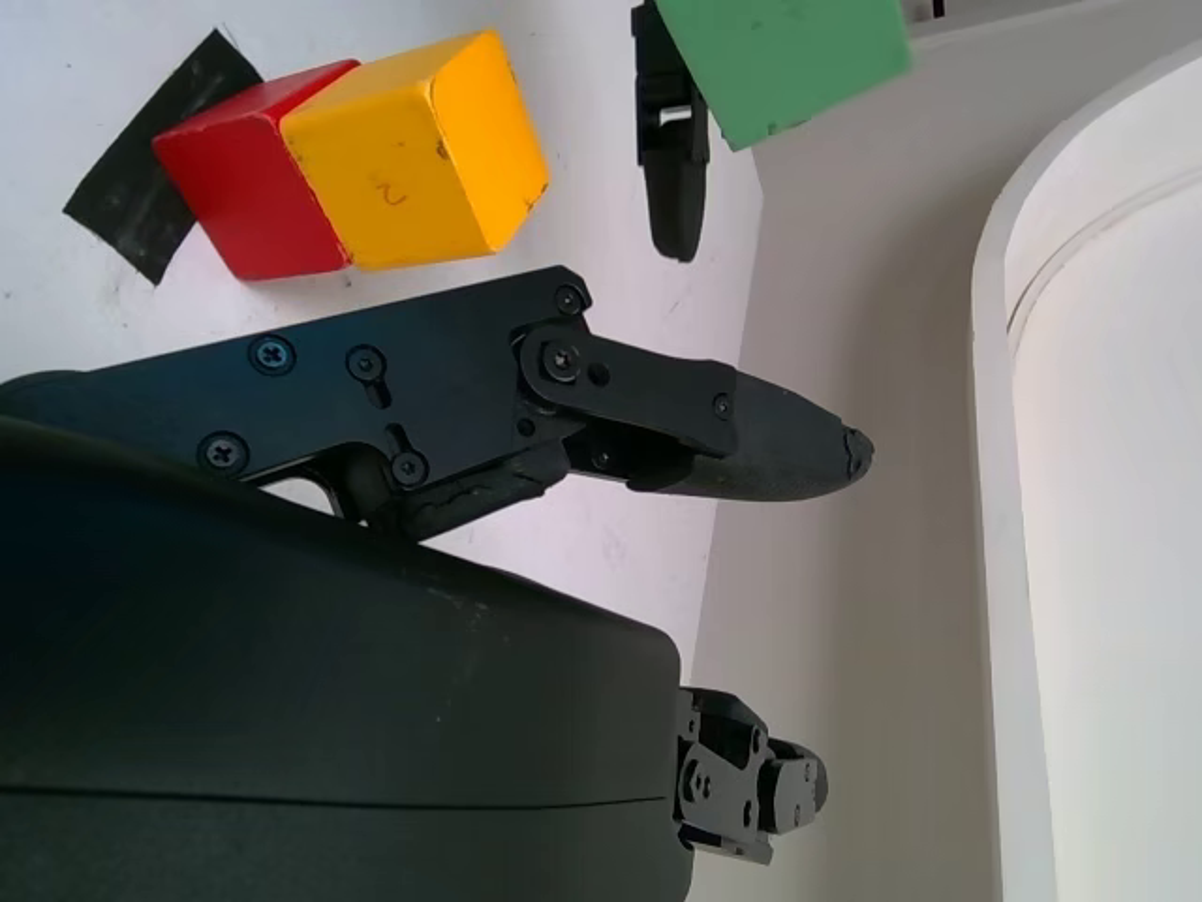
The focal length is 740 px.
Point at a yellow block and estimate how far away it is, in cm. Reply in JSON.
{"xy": [419, 158], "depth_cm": 18.2}
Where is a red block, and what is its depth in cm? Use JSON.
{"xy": [228, 160], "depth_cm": 19.8}
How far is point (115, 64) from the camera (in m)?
0.195
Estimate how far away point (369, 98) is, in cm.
17.5
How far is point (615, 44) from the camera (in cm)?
50.0
